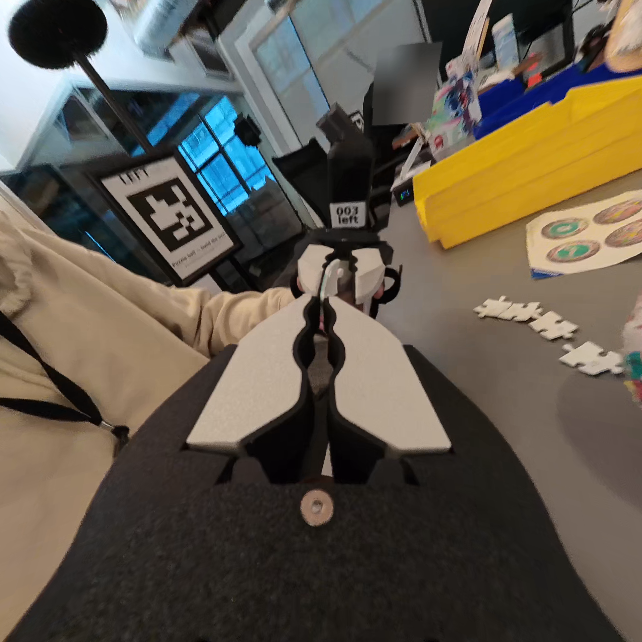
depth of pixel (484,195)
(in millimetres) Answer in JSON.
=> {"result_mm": 410}
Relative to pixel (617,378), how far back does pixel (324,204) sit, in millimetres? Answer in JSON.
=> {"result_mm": 1076}
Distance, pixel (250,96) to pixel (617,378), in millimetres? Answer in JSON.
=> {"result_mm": 5703}
